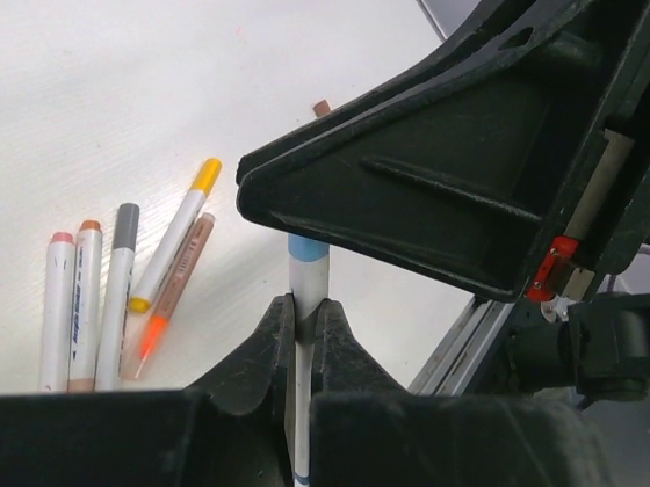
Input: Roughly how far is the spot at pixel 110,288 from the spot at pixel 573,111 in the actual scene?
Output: 9.9 in
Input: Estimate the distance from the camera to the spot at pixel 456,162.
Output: 4.6 in
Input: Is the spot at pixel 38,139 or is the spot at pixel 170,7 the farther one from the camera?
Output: the spot at pixel 170,7
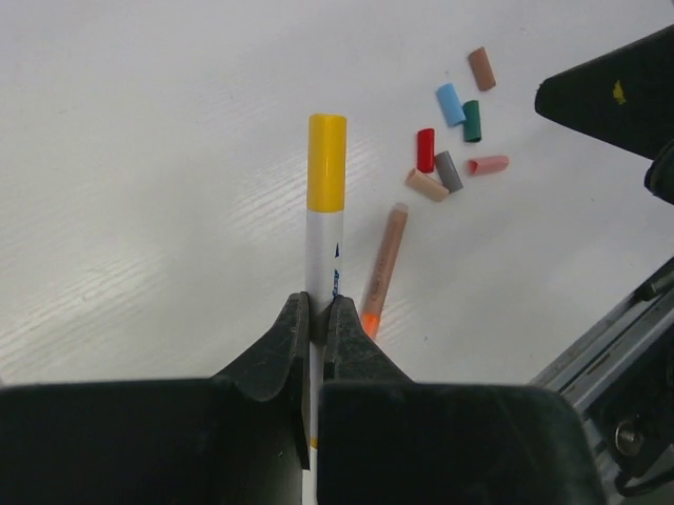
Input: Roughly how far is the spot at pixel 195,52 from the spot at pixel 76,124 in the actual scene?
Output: 3.3 in
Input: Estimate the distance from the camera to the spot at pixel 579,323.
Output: 13.1 in
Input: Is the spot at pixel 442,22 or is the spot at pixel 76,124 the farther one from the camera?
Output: the spot at pixel 442,22
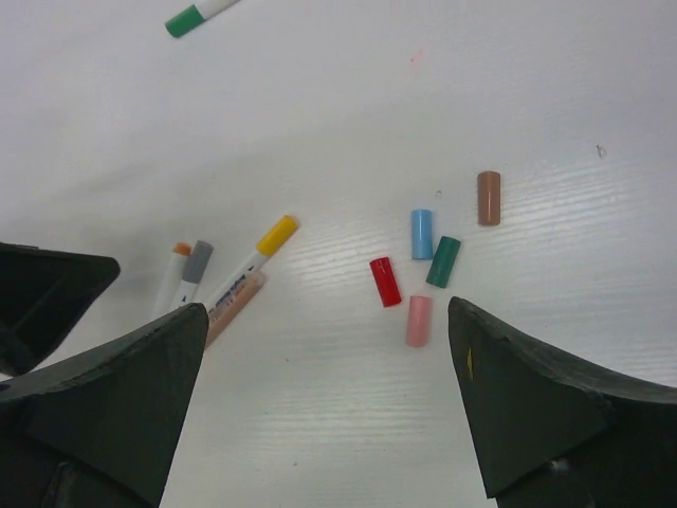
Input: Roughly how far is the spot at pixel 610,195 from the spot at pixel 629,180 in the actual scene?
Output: 0.5 in
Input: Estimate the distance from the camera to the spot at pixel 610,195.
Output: 9.1 in
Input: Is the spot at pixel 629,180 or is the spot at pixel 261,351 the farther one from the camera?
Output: the spot at pixel 261,351
